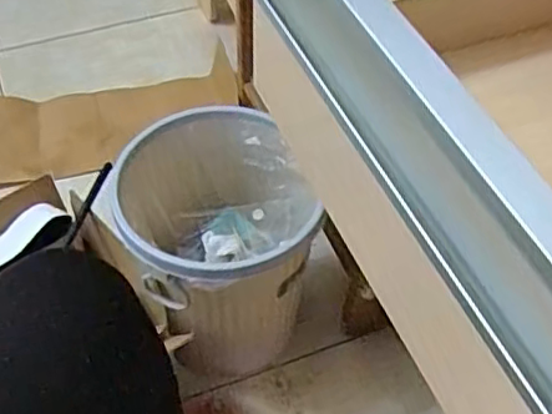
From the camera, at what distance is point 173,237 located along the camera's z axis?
2.970 feet

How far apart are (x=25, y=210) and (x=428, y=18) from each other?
0.557m

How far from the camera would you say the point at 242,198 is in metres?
0.895

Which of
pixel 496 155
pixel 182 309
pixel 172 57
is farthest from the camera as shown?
pixel 172 57

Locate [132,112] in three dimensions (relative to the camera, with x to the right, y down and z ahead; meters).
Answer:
(-0.246, -0.161, 1.223)

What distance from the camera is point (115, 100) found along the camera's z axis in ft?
4.003

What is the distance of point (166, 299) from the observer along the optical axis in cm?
76.7

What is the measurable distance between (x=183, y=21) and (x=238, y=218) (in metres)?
0.585

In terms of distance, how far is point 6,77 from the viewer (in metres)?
1.290

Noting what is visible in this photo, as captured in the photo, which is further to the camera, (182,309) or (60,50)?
(60,50)

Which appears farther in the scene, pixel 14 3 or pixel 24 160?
pixel 14 3

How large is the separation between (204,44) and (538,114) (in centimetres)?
92.0

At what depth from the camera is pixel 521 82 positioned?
506mm

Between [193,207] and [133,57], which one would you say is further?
[133,57]

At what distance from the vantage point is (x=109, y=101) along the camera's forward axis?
3.981 ft

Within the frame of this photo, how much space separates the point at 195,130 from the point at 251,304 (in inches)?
8.57

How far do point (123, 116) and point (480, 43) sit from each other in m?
0.801

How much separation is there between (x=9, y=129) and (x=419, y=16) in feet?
2.770

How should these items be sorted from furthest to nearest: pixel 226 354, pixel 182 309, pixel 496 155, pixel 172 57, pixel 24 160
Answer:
pixel 172 57 > pixel 24 160 > pixel 226 354 > pixel 182 309 > pixel 496 155

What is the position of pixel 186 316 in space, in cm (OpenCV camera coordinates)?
(-9.8, 11.9, 78.2)

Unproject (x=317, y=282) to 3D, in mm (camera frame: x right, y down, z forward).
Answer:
(61, 111, 1058)

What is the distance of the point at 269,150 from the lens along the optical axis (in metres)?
0.863

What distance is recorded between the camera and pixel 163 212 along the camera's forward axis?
893 mm
